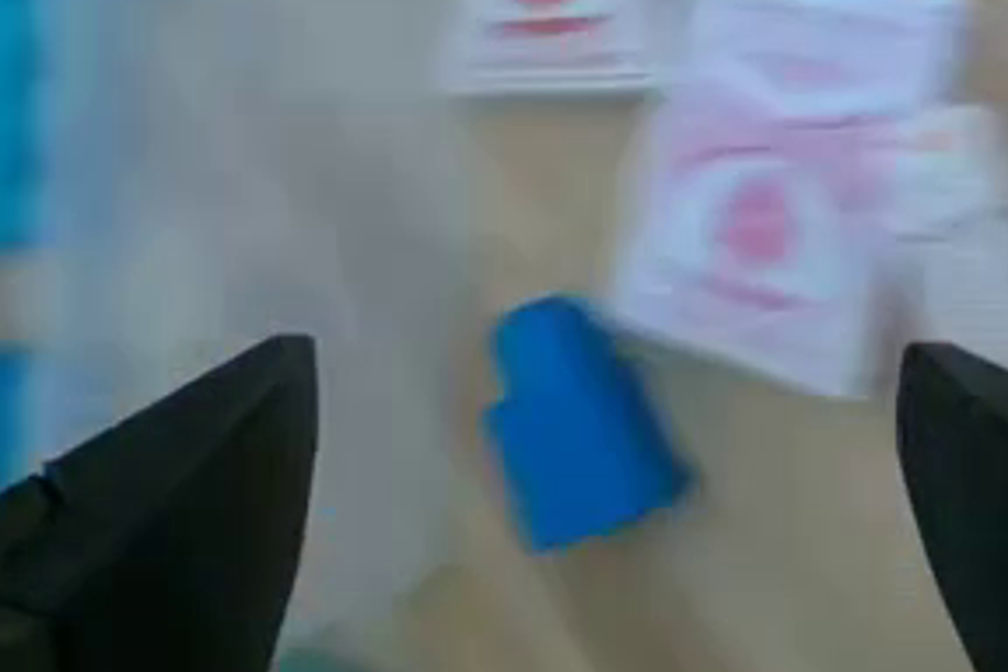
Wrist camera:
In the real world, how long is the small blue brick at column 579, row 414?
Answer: 6 centimetres
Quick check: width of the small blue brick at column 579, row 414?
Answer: 4 centimetres
